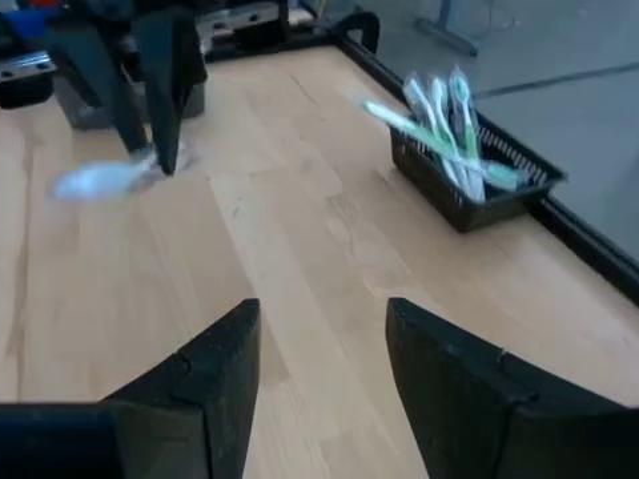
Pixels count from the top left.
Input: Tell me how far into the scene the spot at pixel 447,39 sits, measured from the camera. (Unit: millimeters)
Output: about 3030 mm
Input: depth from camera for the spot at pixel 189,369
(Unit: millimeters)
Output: about 65 mm
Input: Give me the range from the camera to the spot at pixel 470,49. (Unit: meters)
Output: about 2.936 m
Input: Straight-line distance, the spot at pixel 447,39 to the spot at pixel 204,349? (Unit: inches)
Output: about 133.5 in
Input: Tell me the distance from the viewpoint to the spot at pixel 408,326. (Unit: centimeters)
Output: about 9.1 cm
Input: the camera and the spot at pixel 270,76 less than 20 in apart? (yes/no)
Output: no
